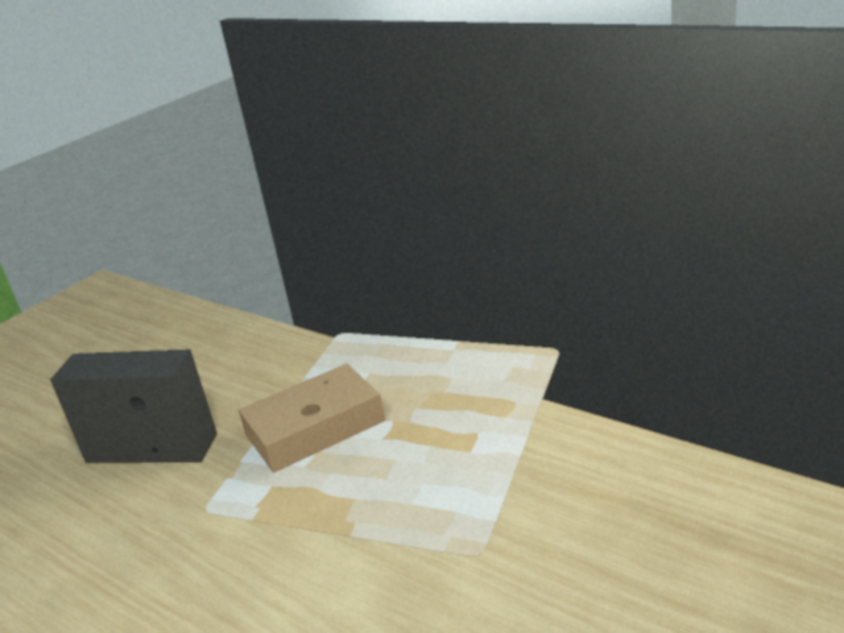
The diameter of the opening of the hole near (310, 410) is 21 millimetres.
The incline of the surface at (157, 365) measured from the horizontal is 0°.
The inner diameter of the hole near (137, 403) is 17 millimetres.
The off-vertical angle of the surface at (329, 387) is 89°.
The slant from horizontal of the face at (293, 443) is 90°.
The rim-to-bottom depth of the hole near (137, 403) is 7 millimetres.
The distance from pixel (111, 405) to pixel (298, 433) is 194 millimetres.
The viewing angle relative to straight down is 60°.
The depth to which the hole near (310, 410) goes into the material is 12 millimetres.
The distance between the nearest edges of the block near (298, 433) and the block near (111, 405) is 34 millimetres.
